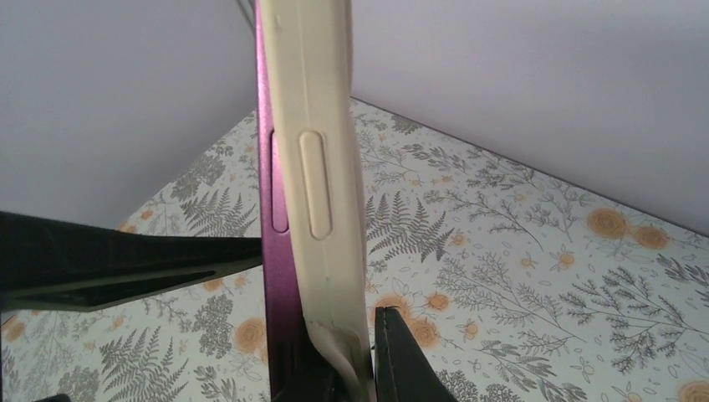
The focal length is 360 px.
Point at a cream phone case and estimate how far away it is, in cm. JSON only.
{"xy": [306, 24], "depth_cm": 5.0}
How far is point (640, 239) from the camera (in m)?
0.382
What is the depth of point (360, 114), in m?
0.615
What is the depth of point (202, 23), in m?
0.621
